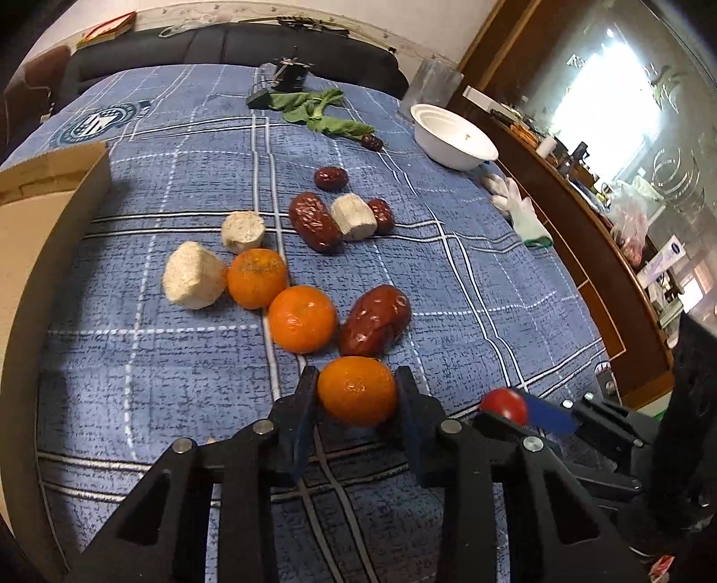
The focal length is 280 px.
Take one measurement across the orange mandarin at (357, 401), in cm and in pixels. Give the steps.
Physical size ≈ 2.8 cm
Opposite edges: (357, 356), (357, 426)
Apparent size = 426 - 356 = 70 px
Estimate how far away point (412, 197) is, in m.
0.235
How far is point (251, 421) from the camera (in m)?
0.105
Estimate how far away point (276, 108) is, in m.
0.285
